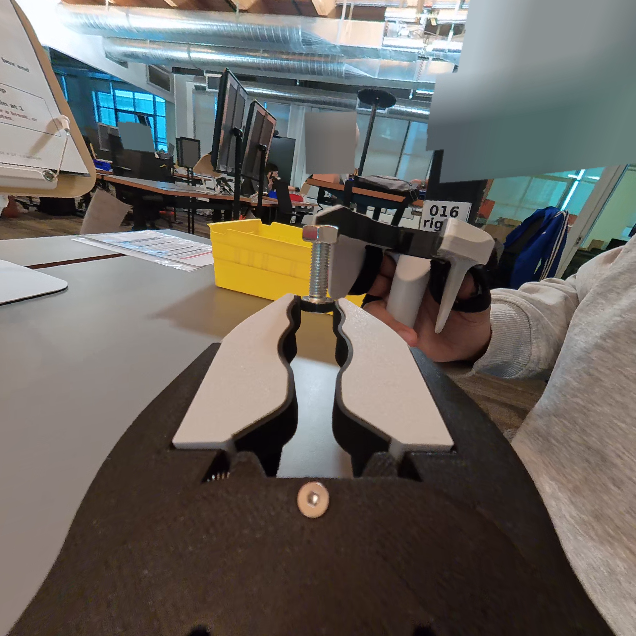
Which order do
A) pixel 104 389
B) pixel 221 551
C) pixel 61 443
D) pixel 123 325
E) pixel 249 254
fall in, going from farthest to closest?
pixel 249 254
pixel 123 325
pixel 104 389
pixel 61 443
pixel 221 551

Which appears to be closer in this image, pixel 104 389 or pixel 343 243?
pixel 343 243

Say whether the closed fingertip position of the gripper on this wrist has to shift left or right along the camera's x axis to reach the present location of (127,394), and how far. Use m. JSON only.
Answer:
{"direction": "left", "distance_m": 0.157}

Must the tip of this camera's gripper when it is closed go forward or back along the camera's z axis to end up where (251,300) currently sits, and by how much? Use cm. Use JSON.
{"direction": "forward", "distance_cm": 29.9}

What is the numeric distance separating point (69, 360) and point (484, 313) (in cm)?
36.4

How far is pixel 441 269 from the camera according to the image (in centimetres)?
17.5

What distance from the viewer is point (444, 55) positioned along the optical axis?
3428 millimetres

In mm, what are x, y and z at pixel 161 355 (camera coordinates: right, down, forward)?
(-161, 38, 275)

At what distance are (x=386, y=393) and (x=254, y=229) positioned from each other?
575 mm

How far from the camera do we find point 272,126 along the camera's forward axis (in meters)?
1.406

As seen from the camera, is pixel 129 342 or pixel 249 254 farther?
pixel 249 254

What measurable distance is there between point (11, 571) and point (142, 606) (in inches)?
6.16

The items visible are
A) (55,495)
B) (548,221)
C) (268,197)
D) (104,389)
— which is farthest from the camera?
(268,197)

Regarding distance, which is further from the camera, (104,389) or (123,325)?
(123,325)

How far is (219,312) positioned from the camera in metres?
0.386

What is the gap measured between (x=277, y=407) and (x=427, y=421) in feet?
0.129

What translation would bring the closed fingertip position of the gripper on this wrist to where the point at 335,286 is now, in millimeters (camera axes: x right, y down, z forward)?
(14, -13, 45)

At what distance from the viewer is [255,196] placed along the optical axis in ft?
11.504

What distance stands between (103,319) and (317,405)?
27.2cm

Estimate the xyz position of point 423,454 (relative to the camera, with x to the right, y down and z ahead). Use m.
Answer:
(0.024, 0.031, 0.062)

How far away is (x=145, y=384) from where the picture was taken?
235mm

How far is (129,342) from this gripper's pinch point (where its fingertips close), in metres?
0.246

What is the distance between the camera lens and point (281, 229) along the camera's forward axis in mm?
595

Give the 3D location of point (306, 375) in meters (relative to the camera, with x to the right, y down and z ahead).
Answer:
(-0.013, 0.062, 0.288)

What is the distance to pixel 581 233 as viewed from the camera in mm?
3130

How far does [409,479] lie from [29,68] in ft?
1.749

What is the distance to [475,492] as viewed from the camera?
0.054 m
